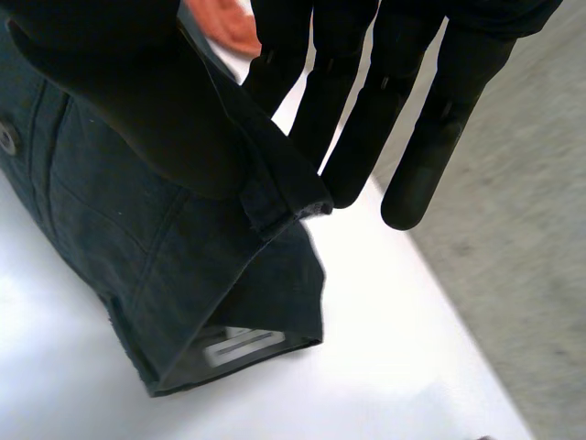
When the surface at (460, 426) and the surface at (88, 418) are compared by camera distance, the farther is the surface at (460, 426).
Seen from the camera, the surface at (166, 403) lies at a depth of 24.0 cm.
The distance from the camera to the surface at (537, 137) is 50.1 cm.
The surface at (545, 205) lies at roughly 49.6 cm from the camera.
